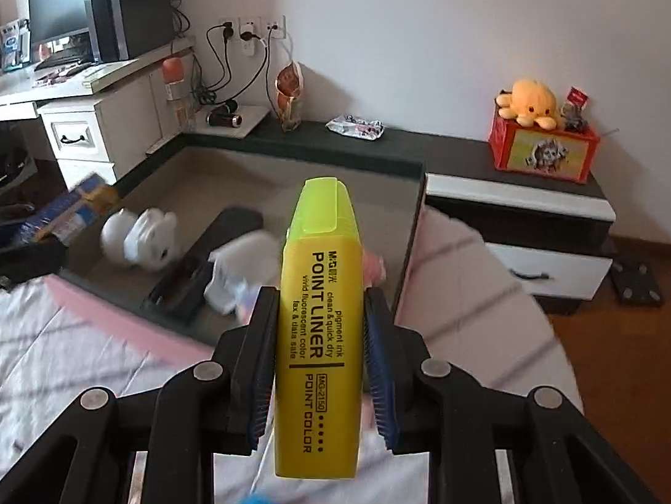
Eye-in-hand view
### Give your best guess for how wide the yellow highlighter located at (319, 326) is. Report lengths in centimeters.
2.4 cm

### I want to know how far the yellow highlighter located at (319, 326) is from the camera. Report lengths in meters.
0.102 m

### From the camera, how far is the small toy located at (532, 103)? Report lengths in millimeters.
936 mm

